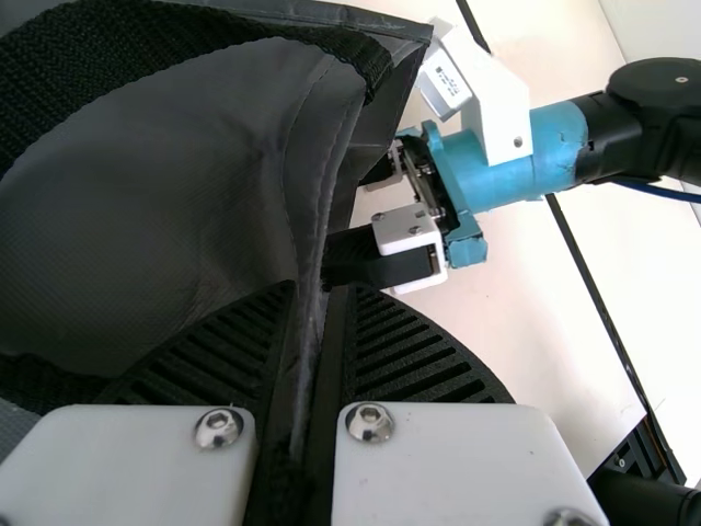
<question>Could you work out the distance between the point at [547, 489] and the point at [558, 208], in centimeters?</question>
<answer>I get 49.5 cm.</answer>
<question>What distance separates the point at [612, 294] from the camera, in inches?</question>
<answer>It's about 20.1 in away.</answer>
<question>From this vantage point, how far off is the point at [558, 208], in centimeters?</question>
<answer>Roughly 49.7 cm from the viewpoint.</answer>
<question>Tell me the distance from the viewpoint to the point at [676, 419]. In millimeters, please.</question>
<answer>It's about 520 mm away.</answer>
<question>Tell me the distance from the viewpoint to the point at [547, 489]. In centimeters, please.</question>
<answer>6.0 cm from the camera.</answer>
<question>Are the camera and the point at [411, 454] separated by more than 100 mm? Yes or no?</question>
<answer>no</answer>
